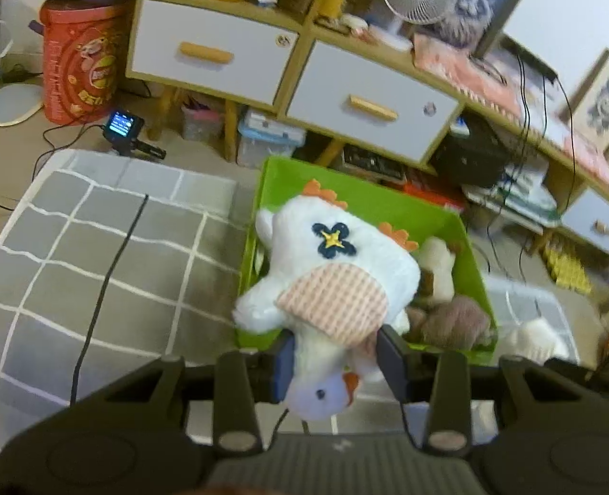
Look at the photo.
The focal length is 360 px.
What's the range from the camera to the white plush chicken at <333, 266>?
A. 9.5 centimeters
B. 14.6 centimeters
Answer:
B
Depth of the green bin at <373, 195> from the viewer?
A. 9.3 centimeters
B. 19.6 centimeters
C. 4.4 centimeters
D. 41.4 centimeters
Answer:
D
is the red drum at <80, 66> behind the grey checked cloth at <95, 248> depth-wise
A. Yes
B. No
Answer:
A
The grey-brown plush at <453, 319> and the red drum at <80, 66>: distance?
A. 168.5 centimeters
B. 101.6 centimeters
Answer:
B
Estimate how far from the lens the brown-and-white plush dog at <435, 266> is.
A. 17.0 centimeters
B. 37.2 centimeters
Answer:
B
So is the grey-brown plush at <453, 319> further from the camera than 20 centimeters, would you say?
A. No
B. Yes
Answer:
B
